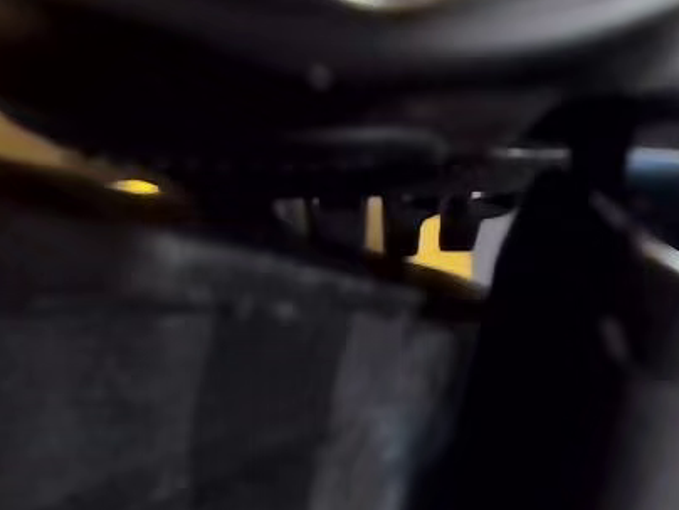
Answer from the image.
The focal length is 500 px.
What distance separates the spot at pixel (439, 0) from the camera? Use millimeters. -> 43 mm
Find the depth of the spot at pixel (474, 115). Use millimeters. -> 51 mm
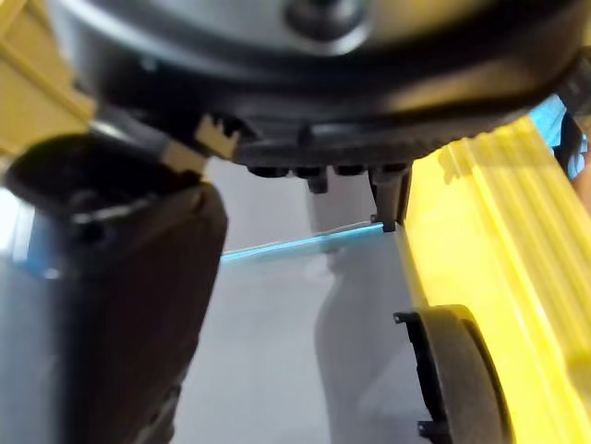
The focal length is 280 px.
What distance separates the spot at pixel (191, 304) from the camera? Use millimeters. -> 67 mm
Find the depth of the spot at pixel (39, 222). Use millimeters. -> 41 mm
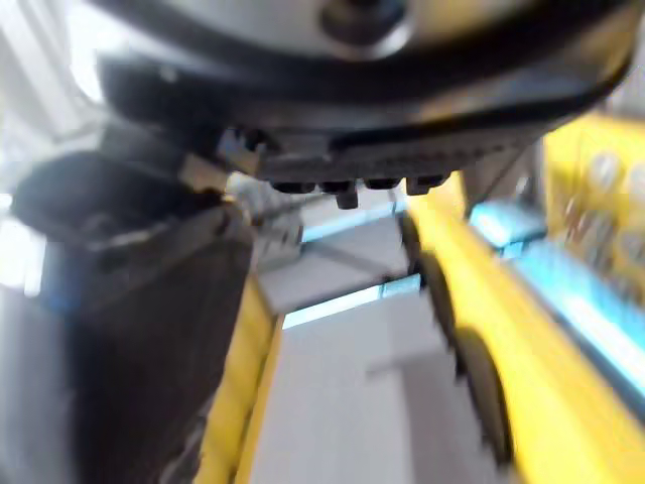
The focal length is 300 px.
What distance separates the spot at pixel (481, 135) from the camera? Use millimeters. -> 54 mm
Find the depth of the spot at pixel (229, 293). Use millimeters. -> 65 mm
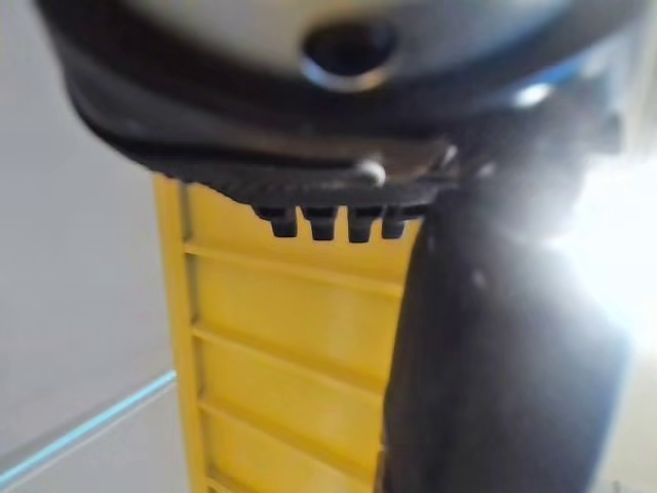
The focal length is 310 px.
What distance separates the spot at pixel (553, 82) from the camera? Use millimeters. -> 46 mm
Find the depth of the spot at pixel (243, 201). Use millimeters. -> 72 mm
